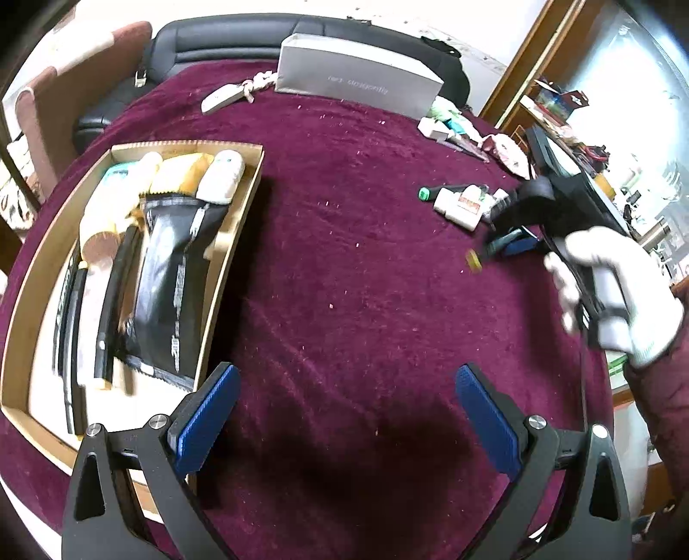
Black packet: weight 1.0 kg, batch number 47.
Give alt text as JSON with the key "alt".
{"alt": "Wrist or hand-held gripper camera view of a cloth-covered table with boxes and small items, and a gloved hand holding another gripper."}
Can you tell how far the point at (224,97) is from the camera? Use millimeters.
295 mm
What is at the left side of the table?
It is an open cardboard box holding a black packet, dark sticks and other items.
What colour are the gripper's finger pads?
Blue
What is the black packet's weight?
1.0 kg
